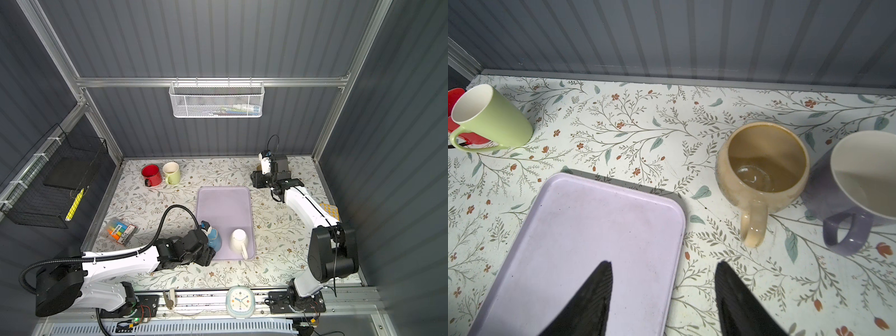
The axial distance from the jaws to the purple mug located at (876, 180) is 131 mm.
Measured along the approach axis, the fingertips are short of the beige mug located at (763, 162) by 180 mm.
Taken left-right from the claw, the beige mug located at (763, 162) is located 146 mm to the right.
